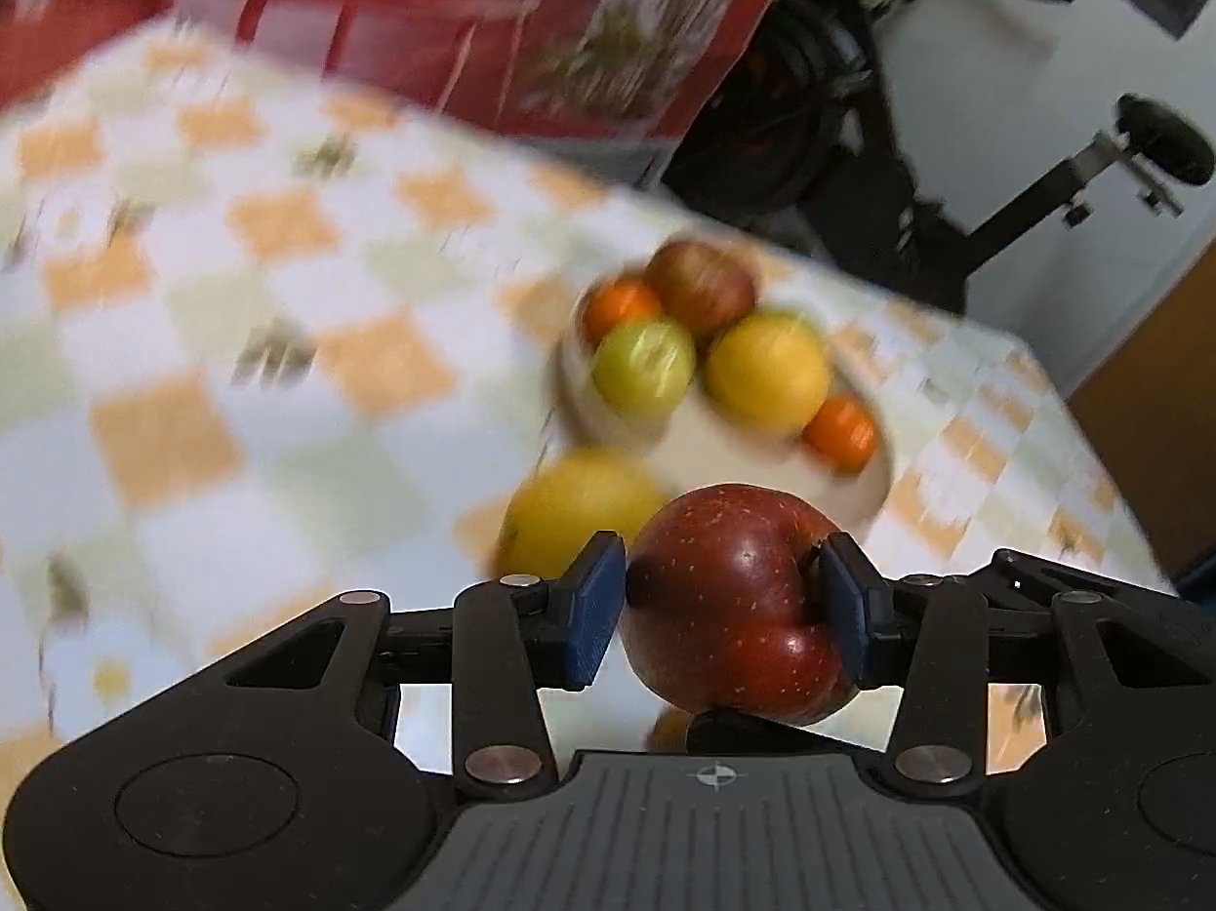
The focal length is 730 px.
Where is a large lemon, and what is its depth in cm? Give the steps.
Location: (578, 509)
Edges: (497, 544), (654, 475)
Span in the image = √((654 - 497)² + (544 - 475)²) = 171 px
Physical span ≈ 6.3 cm
Depth = focal length × physical span / span in the image = 730 × 6.3 / 171 = 26.9 cm
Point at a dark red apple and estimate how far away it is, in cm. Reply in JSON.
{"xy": [734, 602], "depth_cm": 13.9}
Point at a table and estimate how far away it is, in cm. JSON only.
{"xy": [197, 353], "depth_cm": 25.4}
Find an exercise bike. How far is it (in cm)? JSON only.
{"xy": [876, 190], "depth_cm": 134.4}
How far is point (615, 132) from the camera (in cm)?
127.7
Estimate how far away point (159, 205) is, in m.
0.29
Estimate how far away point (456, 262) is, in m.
0.38
